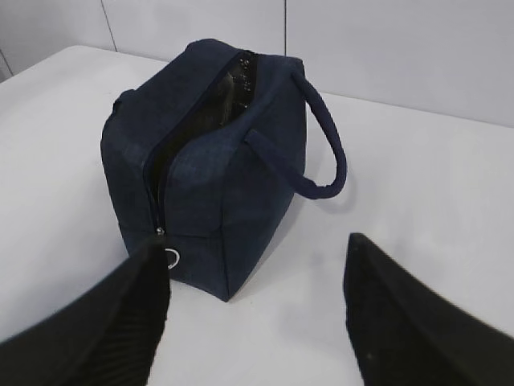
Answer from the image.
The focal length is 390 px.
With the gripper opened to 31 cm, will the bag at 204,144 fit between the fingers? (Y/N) Y
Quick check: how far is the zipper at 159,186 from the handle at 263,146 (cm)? That's roughly 9.1 cm.
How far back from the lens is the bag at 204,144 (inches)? Maybe 12.2 in.
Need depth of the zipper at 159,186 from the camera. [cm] About 32.2 cm.
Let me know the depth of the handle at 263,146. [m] It's about 0.313 m away.
